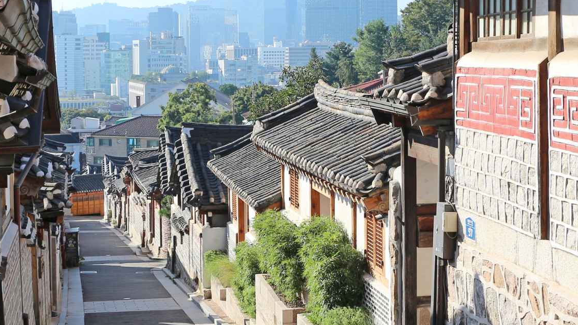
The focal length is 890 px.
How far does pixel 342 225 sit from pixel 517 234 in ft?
28.1

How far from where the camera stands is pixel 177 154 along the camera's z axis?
36.0m

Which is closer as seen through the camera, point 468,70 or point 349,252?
point 468,70

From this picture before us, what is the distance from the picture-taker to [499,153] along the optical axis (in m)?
9.06

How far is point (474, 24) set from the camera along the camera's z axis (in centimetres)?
980

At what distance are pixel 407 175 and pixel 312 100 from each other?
12.3m

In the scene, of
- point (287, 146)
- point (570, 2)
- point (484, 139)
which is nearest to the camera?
point (570, 2)

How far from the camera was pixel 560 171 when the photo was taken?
25.7 feet

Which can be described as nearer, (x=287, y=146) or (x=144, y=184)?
(x=287, y=146)

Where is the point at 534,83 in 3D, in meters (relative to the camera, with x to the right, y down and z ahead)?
(2.23, -0.72, 8.16)

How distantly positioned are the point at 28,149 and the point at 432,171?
589 centimetres

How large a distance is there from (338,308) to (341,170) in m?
2.45

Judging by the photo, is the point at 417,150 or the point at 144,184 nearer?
the point at 417,150

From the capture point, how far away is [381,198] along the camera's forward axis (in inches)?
561

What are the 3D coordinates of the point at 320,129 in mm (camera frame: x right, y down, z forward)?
(731, -770, 20783)

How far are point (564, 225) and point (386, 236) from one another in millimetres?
7049

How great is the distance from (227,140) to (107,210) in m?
43.1

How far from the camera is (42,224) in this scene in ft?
81.5

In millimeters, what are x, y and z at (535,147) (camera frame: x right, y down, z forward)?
(2254, -142, 8196)

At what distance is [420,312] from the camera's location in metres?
13.4

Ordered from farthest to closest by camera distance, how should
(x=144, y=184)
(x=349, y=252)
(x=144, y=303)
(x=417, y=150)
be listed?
(x=144, y=184) > (x=144, y=303) > (x=349, y=252) > (x=417, y=150)

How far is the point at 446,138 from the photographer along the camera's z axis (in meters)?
10.6

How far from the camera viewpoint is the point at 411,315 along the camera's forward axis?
43.3 ft
